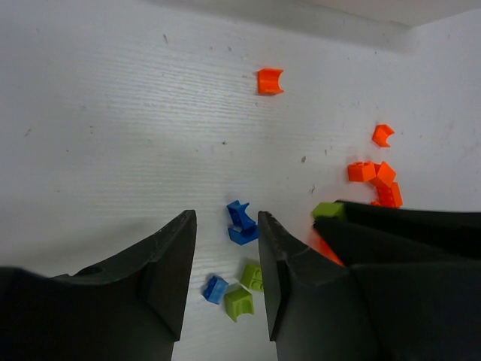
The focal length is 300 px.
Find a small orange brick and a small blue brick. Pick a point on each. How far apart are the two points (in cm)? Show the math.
Small orange brick: pixel (359, 171), depth ≈ 25.0 cm
Small blue brick: pixel (214, 292), depth ≈ 19.9 cm
Offset across the image ≈ 14.6 cm
Depth offset = 25.0 - 19.9 = 5.1 cm
Straight-line distance = √(offset across the image² + depth offset²) = √(14.6² + 5.1²) = 15.5 cm
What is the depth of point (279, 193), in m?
0.227
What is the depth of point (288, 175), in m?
0.230
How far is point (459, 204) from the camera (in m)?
0.358
